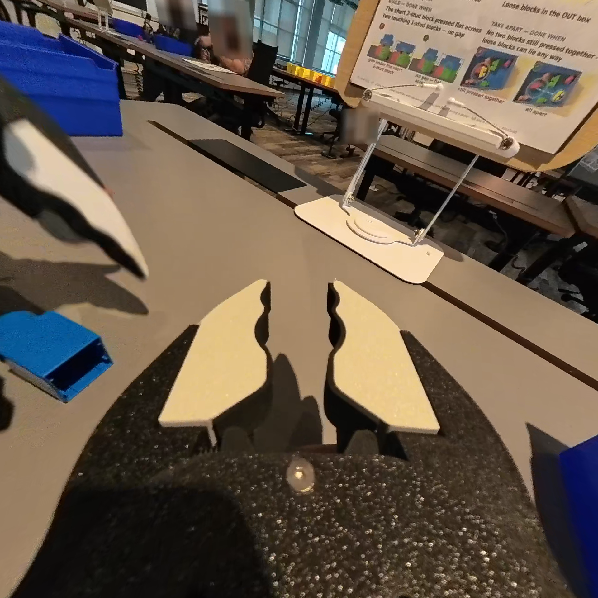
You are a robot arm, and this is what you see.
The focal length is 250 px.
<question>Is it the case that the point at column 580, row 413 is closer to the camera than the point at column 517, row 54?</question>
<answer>Yes.</answer>
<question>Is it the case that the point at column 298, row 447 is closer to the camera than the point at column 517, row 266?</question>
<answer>Yes.</answer>
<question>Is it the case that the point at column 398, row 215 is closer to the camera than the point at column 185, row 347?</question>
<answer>No.</answer>
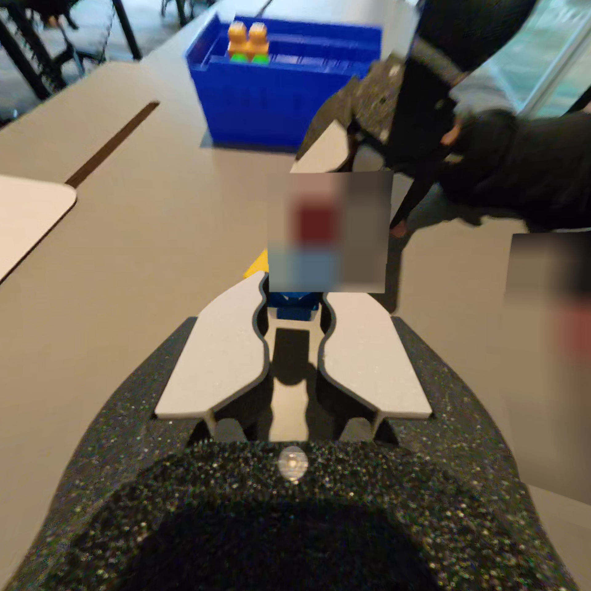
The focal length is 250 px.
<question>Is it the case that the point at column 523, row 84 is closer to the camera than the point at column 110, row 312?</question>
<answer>No.</answer>
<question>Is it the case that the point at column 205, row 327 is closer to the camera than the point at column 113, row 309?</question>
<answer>Yes.</answer>
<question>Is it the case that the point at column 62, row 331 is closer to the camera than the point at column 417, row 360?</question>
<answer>No.</answer>
